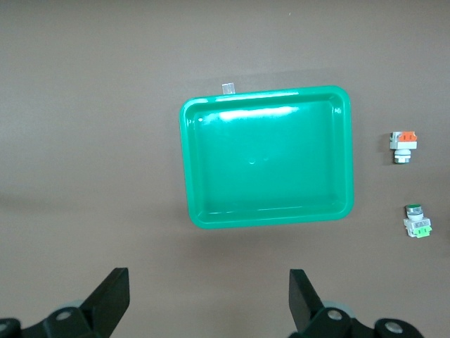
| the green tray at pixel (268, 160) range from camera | 56.7 centimeters |
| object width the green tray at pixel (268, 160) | 33.2 centimeters |
